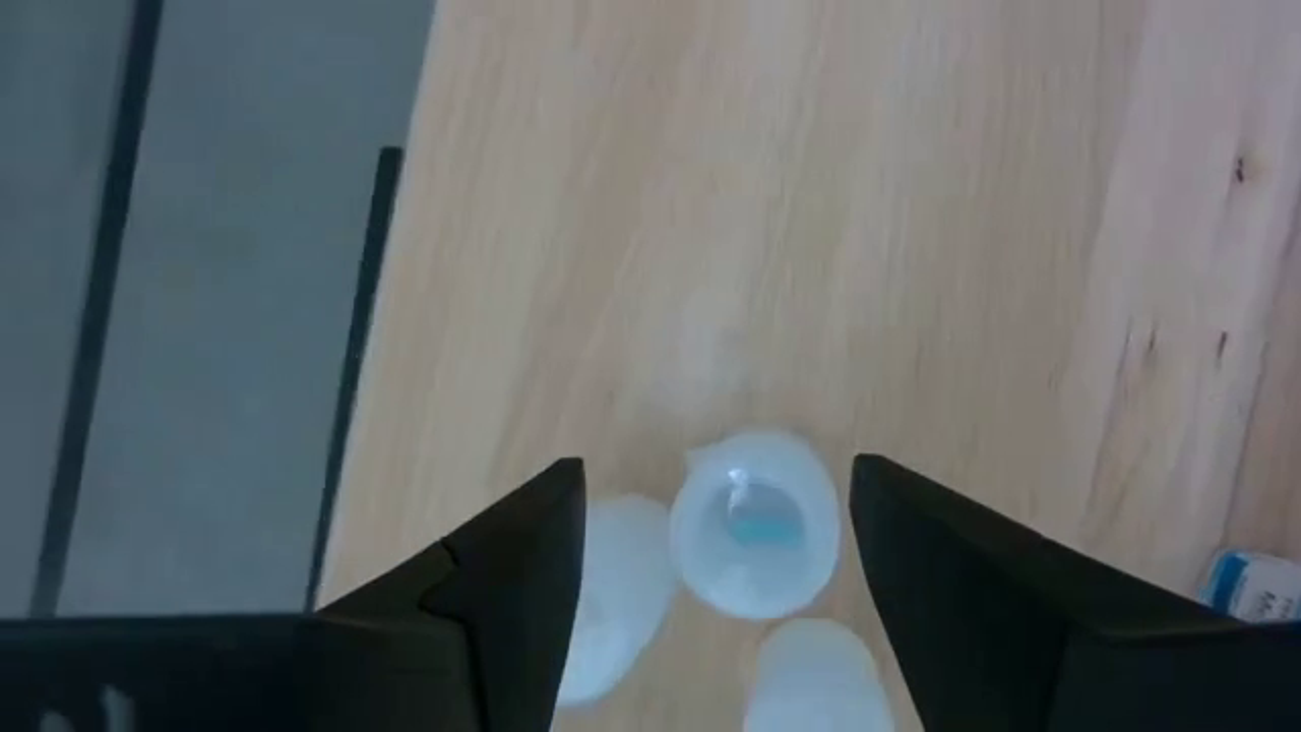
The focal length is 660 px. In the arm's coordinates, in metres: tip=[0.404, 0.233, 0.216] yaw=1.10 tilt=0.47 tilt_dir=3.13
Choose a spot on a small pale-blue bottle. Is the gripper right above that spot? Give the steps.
Small pale-blue bottle: at (757, 523)
Spot straight below the gripper: (728, 480)
Gap right in the picture ≈ 0.005 m
Gap up in the picture ≈ -0.008 m
Picture right, in the arm's axes = (cos(yaw), sin(yaw)) = (cos(1.10), sin(1.10)) = (0.454, 0.891)
Picture up, in the arm's axes = (-sin(yaw), cos(yaw)) = (-0.891, 0.454)
Move = gap right × picture right + gap up × picture up = 0.005 × (0.454, 0.891) + (-0.008) × (-0.891, 0.454) = (0.009, 0.001) m
New position = tip + move = (0.404, 0.233) + (0.009, 0.001) = (0.413, 0.234) m
Length of the move = √(0.009² + 0.001²) = 0.009 m
Lined up (within 0.02 m)? 0.009 < 0.02, so yes
